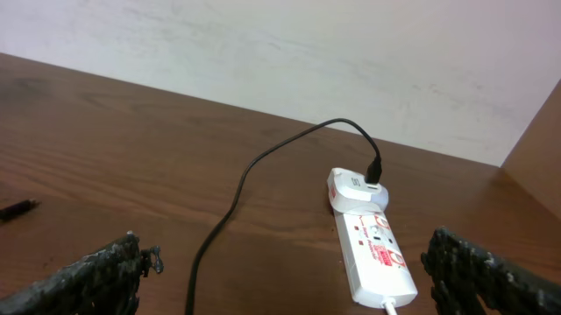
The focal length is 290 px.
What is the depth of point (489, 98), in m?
0.591
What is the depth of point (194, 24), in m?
0.537
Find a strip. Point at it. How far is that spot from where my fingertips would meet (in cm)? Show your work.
Where the fingertips would meet: at (277, 260), depth: about 9.5 cm
Strip: at (377, 257), depth: about 30.0 cm
Ahead = object depth - fingertip depth = 30.0 - 9.5 = 20.5 cm
Right of the fingertips: about 10.5 cm
Down from the fingertips: about 7.3 cm
Total distance = sqrt(ahead^2 + right^2 + down^2) = sqrt(20.5^2 + 10.5^2 + 7.3^2) = 24.2 cm
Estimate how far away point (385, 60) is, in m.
0.560
